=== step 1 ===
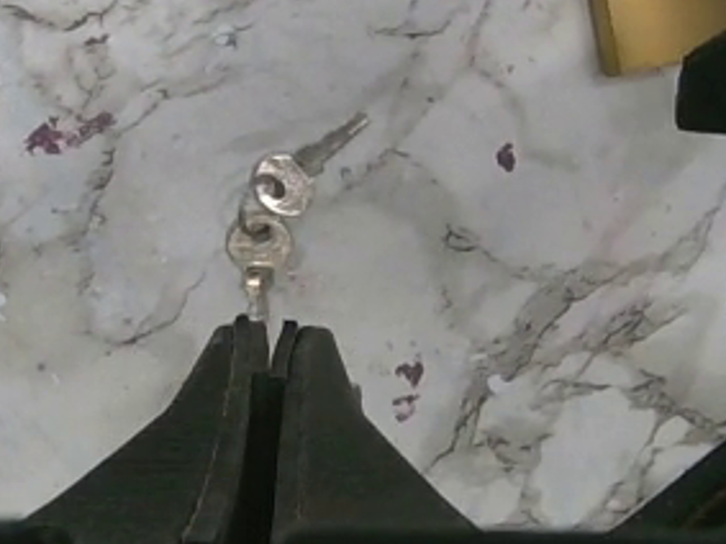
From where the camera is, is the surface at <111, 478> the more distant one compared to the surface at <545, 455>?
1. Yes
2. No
2. No
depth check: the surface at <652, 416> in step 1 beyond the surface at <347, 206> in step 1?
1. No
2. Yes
2. Yes
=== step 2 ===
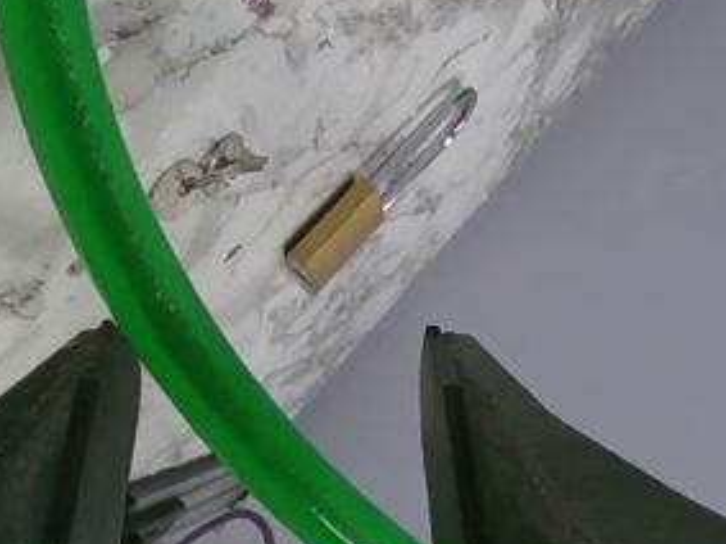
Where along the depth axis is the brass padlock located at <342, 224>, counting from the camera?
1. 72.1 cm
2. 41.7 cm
2. 41.7 cm
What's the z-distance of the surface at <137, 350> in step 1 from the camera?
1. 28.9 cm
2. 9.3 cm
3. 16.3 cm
1. 28.9 cm
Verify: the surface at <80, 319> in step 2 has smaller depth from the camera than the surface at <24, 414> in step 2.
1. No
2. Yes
1. No
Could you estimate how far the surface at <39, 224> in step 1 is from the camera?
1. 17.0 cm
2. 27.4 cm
2. 27.4 cm
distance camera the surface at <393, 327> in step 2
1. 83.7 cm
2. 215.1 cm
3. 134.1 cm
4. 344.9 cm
1. 83.7 cm
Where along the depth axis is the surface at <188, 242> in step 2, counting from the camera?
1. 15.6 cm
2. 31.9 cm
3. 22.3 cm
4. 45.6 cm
2. 31.9 cm
